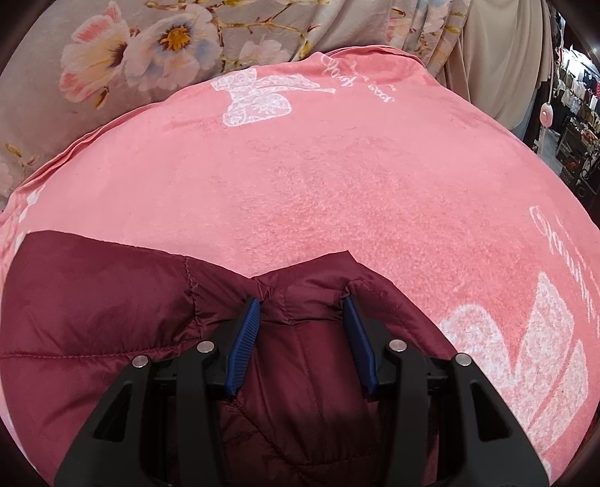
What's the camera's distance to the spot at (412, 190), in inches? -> 7.8 inches
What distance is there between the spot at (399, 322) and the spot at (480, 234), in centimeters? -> 13.6 centimeters
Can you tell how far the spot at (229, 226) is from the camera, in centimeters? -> 18.5 centimeters
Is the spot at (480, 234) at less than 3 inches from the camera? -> no
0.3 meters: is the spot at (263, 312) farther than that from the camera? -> no
